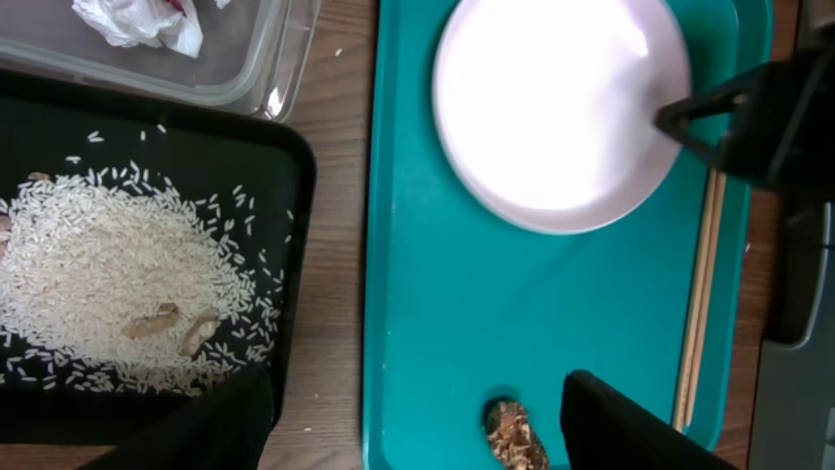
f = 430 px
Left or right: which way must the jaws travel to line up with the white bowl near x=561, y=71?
right
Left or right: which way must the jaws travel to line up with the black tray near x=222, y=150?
left
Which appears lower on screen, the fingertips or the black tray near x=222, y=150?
the fingertips
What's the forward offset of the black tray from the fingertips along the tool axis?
about 18.3 centimeters
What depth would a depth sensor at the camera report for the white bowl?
about 30.2 centimeters
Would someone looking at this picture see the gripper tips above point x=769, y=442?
yes
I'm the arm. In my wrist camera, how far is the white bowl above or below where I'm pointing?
up by 4.5 centimeters
